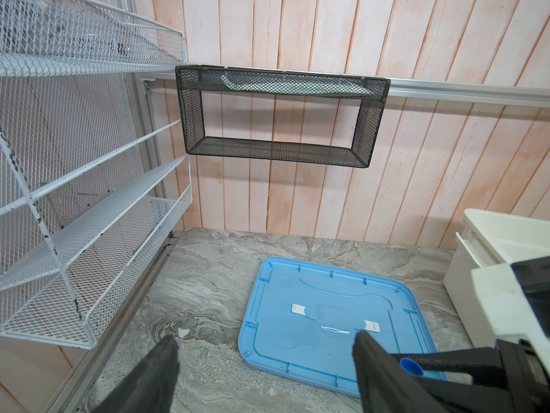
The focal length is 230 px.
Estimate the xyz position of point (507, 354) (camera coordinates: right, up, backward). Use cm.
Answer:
(16.8, -10.0, -17.2)

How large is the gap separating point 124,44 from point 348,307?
54.8 cm

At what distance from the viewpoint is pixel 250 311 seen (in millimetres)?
439

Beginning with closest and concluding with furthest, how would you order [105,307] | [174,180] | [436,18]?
[105,307], [436,18], [174,180]

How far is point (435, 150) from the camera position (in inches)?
22.28

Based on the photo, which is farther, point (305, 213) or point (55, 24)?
point (305, 213)

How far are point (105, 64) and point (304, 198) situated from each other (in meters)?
0.47

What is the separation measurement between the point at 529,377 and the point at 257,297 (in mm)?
380

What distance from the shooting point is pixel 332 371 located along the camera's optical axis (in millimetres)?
368

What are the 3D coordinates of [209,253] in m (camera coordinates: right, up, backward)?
(-0.168, -0.113, -0.579)

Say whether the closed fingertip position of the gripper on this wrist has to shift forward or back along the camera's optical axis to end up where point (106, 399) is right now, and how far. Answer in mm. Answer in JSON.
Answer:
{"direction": "back", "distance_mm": 32}

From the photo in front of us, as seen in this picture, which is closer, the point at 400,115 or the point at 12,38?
the point at 12,38

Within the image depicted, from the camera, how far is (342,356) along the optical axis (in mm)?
388

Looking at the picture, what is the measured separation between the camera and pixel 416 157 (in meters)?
0.57

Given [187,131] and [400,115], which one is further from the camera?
[400,115]

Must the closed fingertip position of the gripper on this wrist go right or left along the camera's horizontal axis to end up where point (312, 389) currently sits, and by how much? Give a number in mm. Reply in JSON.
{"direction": "right", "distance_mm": 62}

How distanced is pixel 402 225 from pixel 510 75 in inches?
14.01

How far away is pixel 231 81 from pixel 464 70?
47.5cm

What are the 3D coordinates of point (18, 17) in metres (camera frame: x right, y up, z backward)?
(-0.206, 0.143, -0.180)

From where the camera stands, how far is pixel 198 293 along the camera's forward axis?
47.5cm

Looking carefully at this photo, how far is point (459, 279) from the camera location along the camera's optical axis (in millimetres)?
489

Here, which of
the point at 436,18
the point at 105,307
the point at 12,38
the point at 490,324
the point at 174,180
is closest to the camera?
the point at 490,324

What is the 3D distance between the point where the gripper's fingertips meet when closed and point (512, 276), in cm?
15.0

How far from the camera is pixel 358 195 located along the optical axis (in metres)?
0.62

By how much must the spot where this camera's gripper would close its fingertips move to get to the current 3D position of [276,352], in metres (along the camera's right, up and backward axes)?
(0.006, -0.176, -0.291)

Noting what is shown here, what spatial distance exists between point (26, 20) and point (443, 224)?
0.83 meters

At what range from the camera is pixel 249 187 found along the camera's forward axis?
0.61 meters
